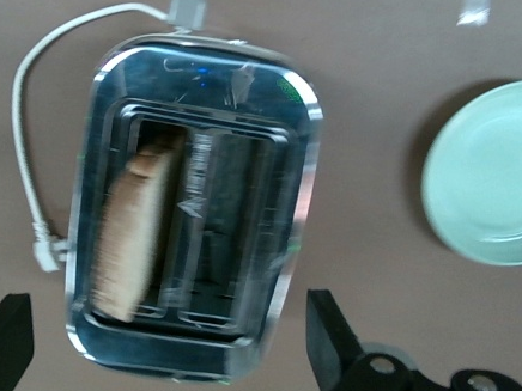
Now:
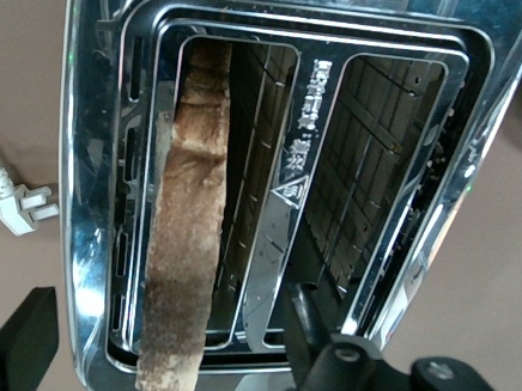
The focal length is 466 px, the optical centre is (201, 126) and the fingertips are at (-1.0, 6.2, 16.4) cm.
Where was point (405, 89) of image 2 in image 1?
[258, 156]
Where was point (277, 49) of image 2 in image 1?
[188, 130]
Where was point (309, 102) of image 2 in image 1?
[201, 156]
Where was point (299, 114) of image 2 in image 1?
[196, 162]
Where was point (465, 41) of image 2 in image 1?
[276, 130]
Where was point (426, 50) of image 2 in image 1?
[258, 133]
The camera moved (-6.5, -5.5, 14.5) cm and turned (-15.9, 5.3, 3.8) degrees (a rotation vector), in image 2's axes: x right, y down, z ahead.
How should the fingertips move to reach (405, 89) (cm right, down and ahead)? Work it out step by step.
In image 1: (258, 156)
Lens distortion: small
With the camera's turn undone = (258, 156) rotated by (15.9, -5.3, -3.8) degrees = (213, 23)
Shift in x = 213 - 405 = -192 px
Pixels from centre = 213 - 201 = 12 px
Depth = (focal length * move right - pixels from centre * move ahead) / shift = (466 * (-6.5) - 12 * 14.5) / (-192) = (-3029 - 174) / (-192) = -3203 / (-192) = 16.7 cm
Right of the camera = (x - centre x) * depth / focal length = (405 - 201) * 16.7 / 466 = 7.3 cm
Down from the camera = (y - centre y) * depth / focal length = (89 - 126) * 16.7 / 466 = -1.3 cm
From the fingertips = (right, down, depth) - fingertips = (7.3, -1.3, 16.7) - (-1.0, 6.2, 16.4) = (8.3, -7.5, 0.3) cm
Is that point where the fingertips would close? no
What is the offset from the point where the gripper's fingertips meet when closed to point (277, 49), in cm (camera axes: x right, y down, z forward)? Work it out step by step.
In image 1: (188, 130)
Lens distortion: small
With the camera's turn undone = (188, 130) rotated by (15.9, -5.3, -3.8) degrees = (139, 0)
Shift in x = 139 - 277 = -138 px
Pixels from centre = 139 - 201 = -62 px
Depth = (focal length * move right - pixels from centre * move ahead) / shift = (466 * (-6.5) - (-62) * 14.5) / (-138) = (-3029 - (-899)) / (-138) = -2130 / (-138) = 15.4 cm
Right of the camera = (x - centre x) * depth / focal length = (277 - 201) * 15.4 / 466 = 2.5 cm
Down from the camera = (y - centre y) * depth / focal length = (49 - 126) * 15.4 / 466 = -2.5 cm
From the fingertips = (right, down, depth) - fingertips = (2.5, -2.5, 15.4) - (-1.0, 6.2, 16.4) = (3.5, -8.7, -1.0) cm
Is that point where the fingertips would close? no
